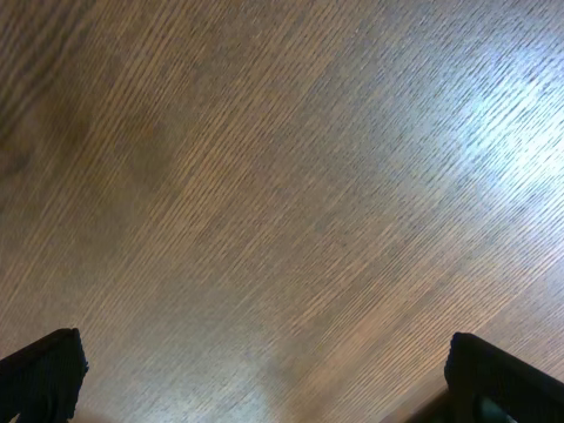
**Question:** I'm trying to figure out how much farther back the surface at x=48, y=295 is than the surface at x=275, y=103. Any idea?
**Answer:** 3.8 cm.

**Question:** What's the camera depth reading for the surface at x=76, y=138?
**Answer:** 19.3 cm.

**Question:** The surface at x=430, y=346 or the surface at x=360, y=107, which one's closer?
**Answer:** The surface at x=360, y=107.

